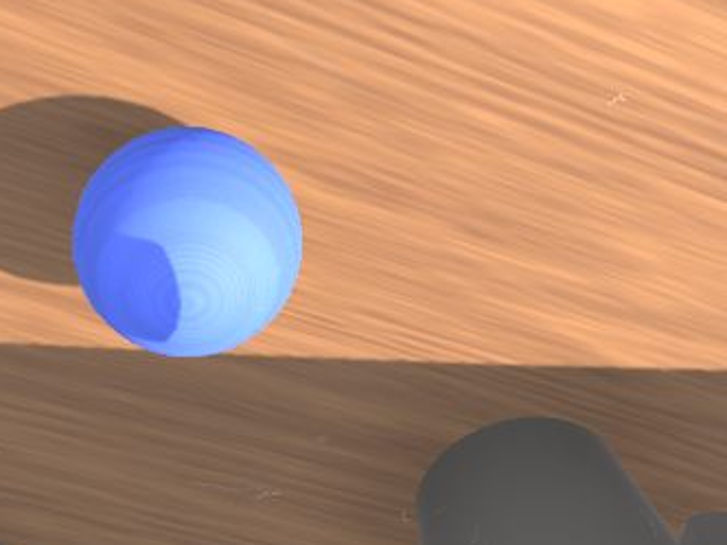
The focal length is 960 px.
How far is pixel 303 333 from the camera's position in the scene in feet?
0.712

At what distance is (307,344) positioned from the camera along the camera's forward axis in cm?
21.9

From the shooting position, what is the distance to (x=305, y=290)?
8.32 inches

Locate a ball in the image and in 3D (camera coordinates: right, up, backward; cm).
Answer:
(187, 241), at (-2.9, 0.5, -15.6)

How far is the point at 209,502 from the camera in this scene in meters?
0.239

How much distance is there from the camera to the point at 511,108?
0.647 feet

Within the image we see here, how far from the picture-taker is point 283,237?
0.167m

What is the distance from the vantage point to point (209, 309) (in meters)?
0.160
